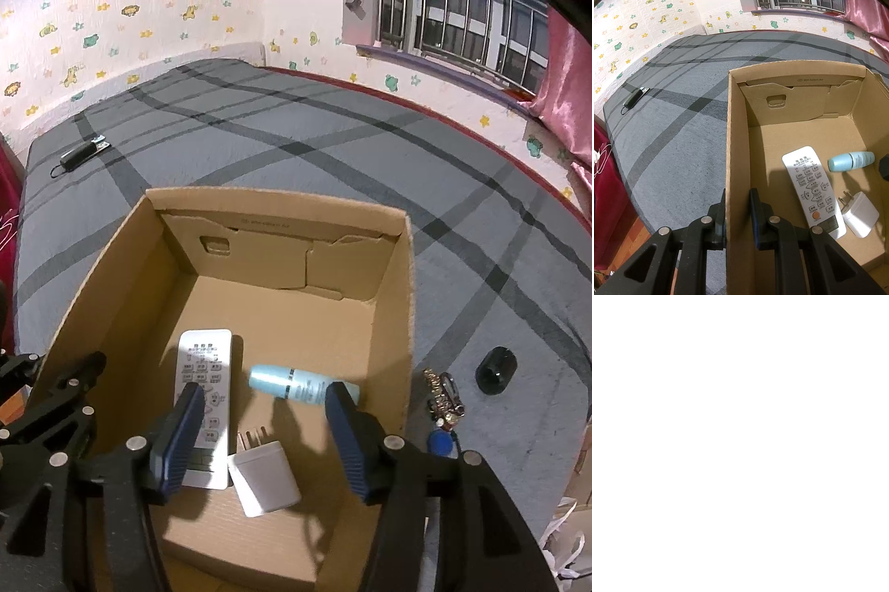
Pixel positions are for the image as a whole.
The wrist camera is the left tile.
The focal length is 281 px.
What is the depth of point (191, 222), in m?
0.234
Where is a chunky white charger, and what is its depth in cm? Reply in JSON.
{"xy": [265, 479], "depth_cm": 17.3}
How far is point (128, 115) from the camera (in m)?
0.782
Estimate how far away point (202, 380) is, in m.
0.219
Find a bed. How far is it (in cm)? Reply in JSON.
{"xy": [317, 151], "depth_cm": 47.2}
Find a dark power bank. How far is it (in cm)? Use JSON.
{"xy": [79, 153], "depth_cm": 55.7}
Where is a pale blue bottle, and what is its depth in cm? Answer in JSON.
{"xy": [294, 385], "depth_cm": 21.2}
